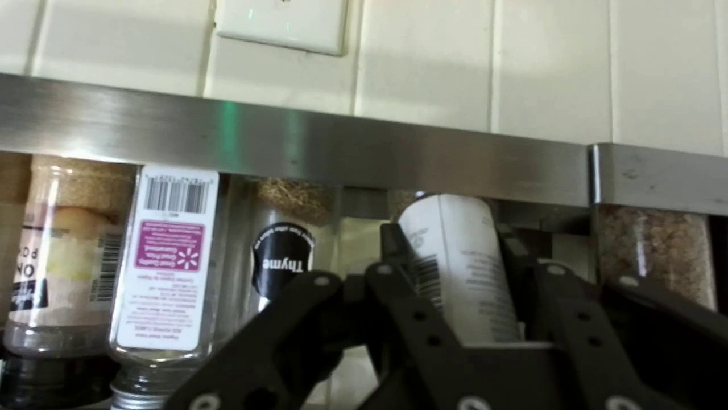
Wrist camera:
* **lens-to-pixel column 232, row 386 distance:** 0.08 m
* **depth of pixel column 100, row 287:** 0.17 m
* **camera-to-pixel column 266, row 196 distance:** 0.18 m
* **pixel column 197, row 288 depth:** 0.16 m
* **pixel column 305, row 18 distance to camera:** 0.24 m
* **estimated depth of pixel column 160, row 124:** 0.13 m
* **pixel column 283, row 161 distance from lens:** 0.14 m
